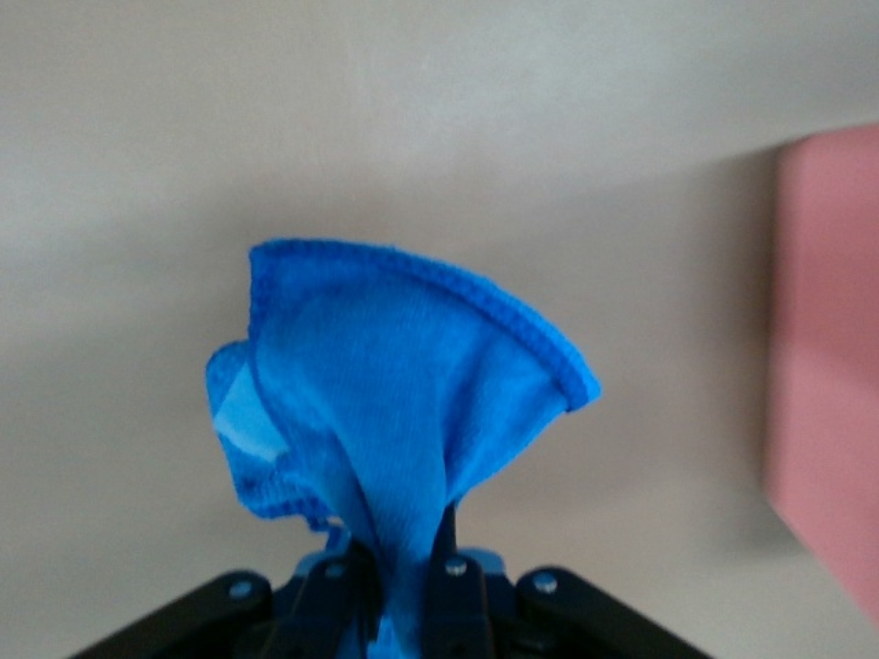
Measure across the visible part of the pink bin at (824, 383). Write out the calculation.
Actual span ~ 20.4 cm
Edge pixels: (822, 135), (822, 560)
Span in the image = 560 - 135 = 425 px
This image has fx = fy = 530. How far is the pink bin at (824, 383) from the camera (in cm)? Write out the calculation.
Depth = focal length * actual span / span in the image = 530 * 20.4 / 425 = 25.4 cm
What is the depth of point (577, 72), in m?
0.229
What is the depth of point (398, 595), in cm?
12.3
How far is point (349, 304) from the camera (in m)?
0.142
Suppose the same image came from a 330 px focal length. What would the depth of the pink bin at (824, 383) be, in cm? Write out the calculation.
Depth = focal length * actual span / span in the image = 330 * 20.4 / 425 = 15.8 cm
